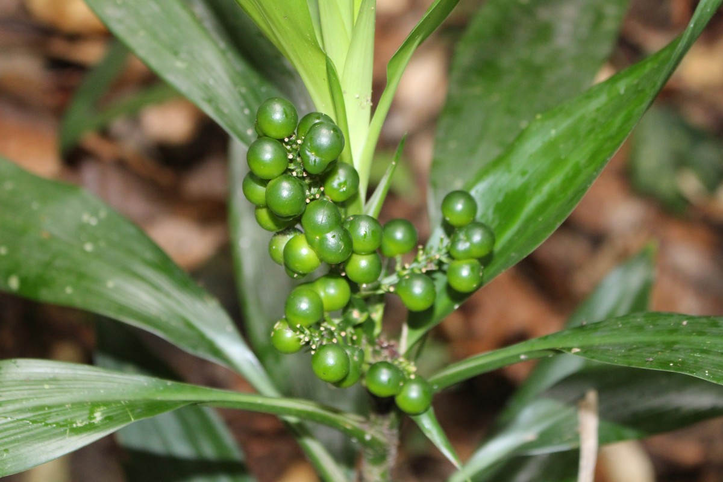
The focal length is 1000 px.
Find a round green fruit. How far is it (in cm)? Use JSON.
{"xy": [321, 146], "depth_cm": 19.7}
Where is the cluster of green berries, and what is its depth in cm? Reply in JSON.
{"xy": [350, 253], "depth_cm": 21.0}
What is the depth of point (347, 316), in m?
0.225
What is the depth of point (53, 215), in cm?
28.0
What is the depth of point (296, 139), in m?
0.204
